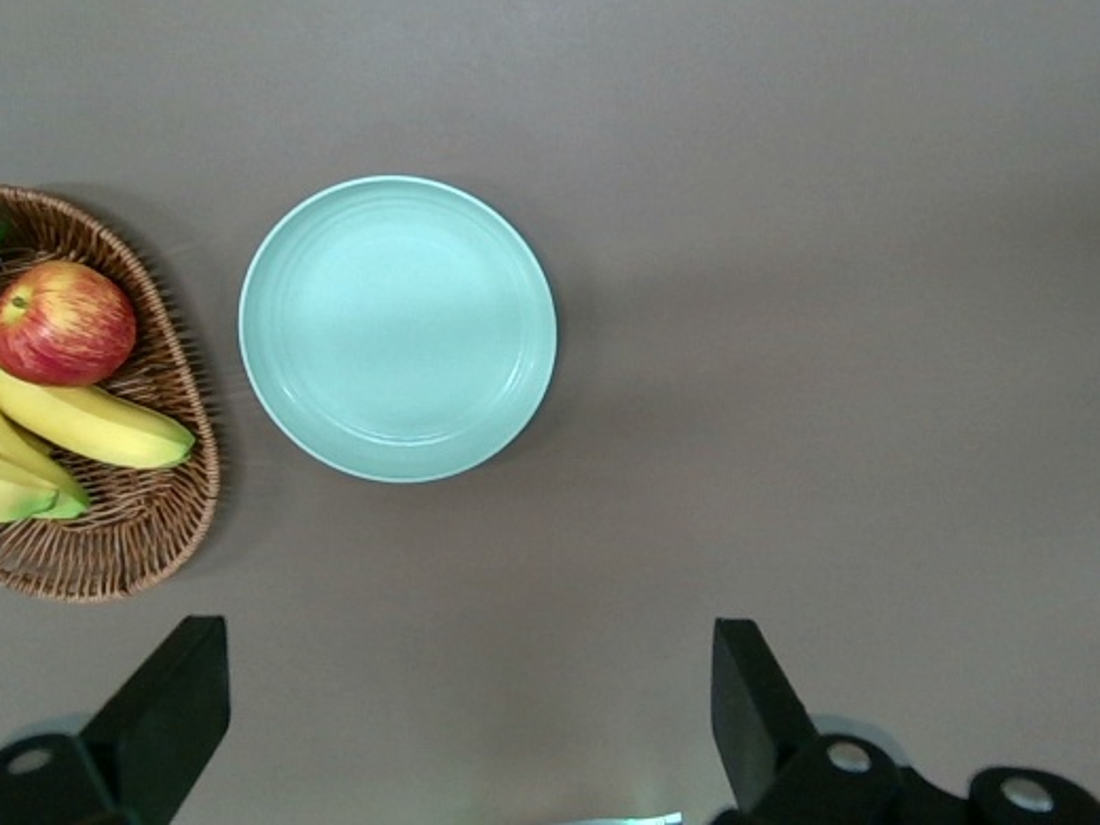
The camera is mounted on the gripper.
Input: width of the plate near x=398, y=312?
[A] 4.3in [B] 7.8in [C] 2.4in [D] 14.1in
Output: B
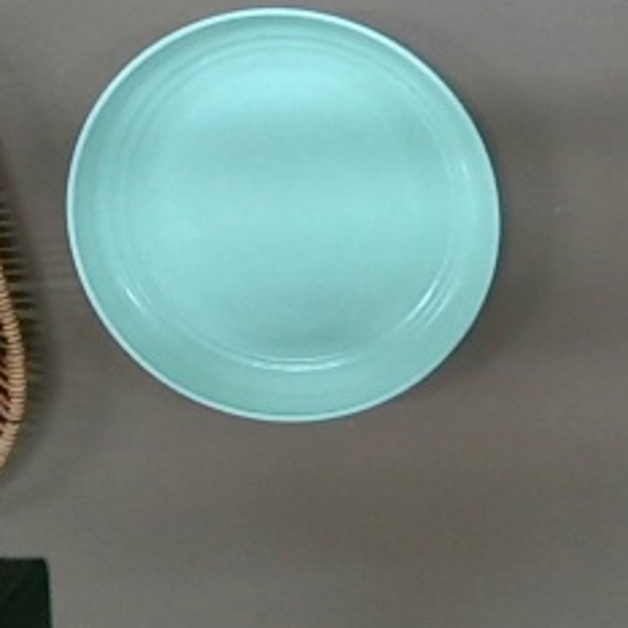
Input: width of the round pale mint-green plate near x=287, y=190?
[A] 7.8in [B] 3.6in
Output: A
